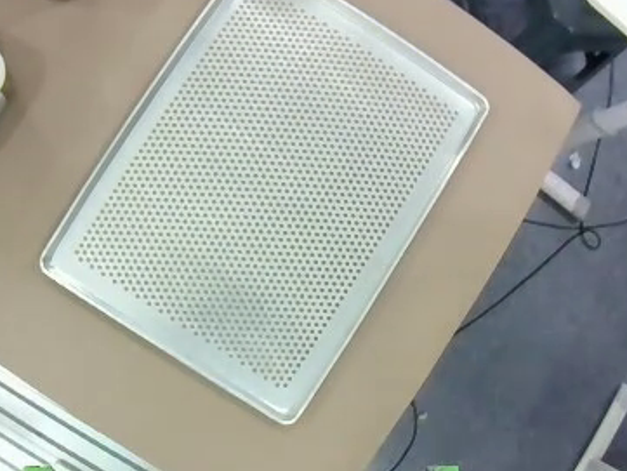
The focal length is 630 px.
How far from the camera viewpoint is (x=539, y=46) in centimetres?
130.7

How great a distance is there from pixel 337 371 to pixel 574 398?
125.3 cm

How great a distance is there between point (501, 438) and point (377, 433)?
1095mm

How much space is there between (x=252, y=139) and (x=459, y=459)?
1243 millimetres

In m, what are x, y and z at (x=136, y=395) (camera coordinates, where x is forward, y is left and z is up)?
(0.604, 0.178, -0.161)

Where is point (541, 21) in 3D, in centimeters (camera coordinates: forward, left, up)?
(125.7, -49.8, 46.7)

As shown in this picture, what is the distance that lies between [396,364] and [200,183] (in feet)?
0.901

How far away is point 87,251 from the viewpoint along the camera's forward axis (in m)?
0.603

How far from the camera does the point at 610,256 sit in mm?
1655

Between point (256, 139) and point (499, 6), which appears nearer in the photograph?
point (256, 139)

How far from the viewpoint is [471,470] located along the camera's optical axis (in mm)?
1571

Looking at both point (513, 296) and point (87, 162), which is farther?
point (513, 296)

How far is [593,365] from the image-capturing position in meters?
1.634

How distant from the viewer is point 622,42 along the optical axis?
1.269 m

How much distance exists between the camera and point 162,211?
0.616 m

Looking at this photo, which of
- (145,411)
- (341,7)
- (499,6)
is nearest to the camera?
(145,411)

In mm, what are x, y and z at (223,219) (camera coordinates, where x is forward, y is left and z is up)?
(625, 90, 16)

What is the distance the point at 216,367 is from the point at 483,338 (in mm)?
1124

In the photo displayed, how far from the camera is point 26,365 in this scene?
1.929 ft

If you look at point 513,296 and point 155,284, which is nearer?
point 155,284

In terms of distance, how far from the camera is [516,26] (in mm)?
1601

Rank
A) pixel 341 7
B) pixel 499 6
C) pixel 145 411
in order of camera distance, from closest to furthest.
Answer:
pixel 145 411, pixel 341 7, pixel 499 6

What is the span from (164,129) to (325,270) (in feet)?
0.712
